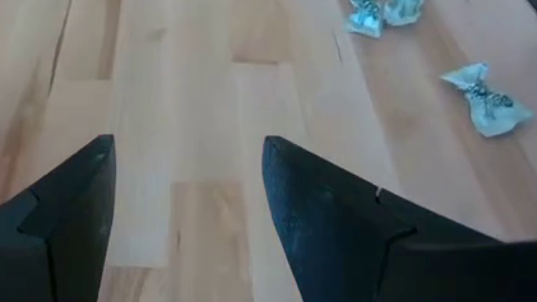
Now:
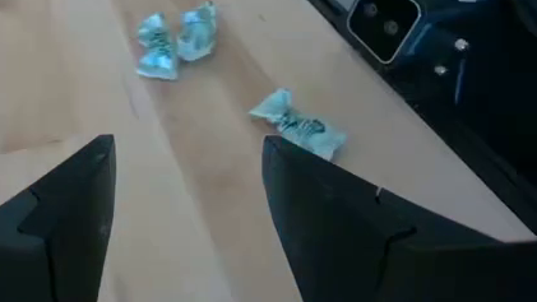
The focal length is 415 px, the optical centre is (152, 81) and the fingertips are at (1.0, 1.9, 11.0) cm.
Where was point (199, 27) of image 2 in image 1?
out of view
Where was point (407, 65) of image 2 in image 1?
out of view
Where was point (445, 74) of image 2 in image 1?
out of view
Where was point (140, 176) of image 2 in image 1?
[340, 104]
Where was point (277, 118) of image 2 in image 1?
[469, 86]
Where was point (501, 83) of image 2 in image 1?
out of view
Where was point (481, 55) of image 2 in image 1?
out of view
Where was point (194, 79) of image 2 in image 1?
[394, 40]
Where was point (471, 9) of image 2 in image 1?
out of view
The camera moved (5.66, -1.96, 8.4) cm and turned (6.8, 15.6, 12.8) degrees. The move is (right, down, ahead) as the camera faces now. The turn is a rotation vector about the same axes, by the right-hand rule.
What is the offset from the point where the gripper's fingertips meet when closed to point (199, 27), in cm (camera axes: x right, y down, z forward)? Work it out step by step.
Match in image 1: out of view, so can't triangulate
Depth ~ 27.5 cm
Right of the camera = (x - centre x) * depth / focal length = (199 - 152) * 27.5 / 415 = 3.1 cm
Down from the camera = (y - centre y) * depth / focal length = (27 - 81) * 27.5 / 415 = -3.6 cm
From the fingertips = (right, down, depth) - fingertips = (3.1, -3.6, 27.5) - (1.0, 1.9, 11.0) = (2.1, -5.5, 16.5) cm
Would closing now pinch that exact spot? no
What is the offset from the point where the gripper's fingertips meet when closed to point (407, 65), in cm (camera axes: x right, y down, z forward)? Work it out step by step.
Match in image 1: out of view, so can't triangulate
Depth ~ 23.6 cm
Right of the camera ~ 14.7 cm
Down from the camera ~ -0.9 cm
From the fingertips = (right, down, depth) - fingertips = (14.7, -0.9, 23.6) - (1.0, 1.9, 11.0) = (13.7, -2.8, 12.6) cm
Would closing now pinch that exact spot? no
